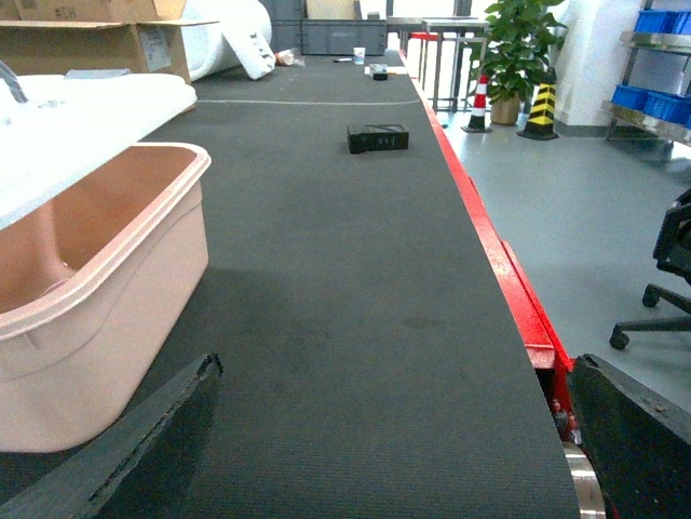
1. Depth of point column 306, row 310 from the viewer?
47 cm.
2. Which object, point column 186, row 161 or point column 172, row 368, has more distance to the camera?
Point column 186, row 161.
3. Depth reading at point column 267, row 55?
203 cm.
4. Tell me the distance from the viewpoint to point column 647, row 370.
155 cm.
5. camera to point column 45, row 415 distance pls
28 cm.
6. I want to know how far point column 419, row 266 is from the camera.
55 cm.
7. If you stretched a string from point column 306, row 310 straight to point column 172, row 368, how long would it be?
14 cm.
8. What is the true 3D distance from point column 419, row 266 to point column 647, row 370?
145 cm.
